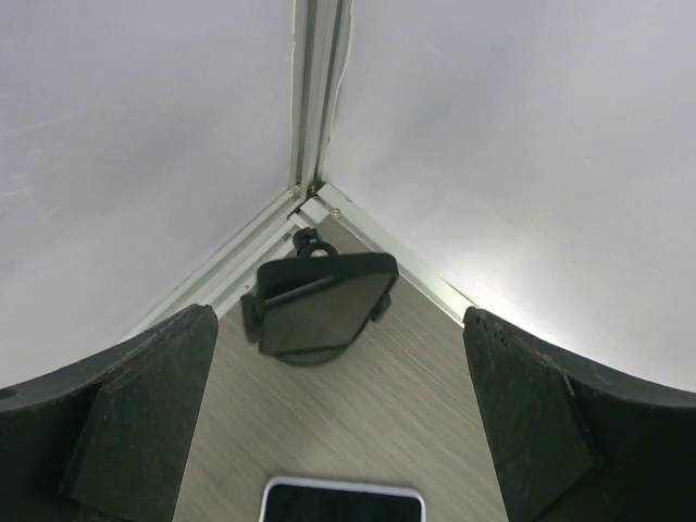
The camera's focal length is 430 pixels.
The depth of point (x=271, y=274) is 205 mm.
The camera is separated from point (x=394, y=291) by 478 mm.
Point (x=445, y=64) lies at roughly 306 mm from the camera.
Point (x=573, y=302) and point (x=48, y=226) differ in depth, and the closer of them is point (x=48, y=226).
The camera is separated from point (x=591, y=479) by 74 mm.
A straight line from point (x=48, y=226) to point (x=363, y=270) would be 207 mm long.
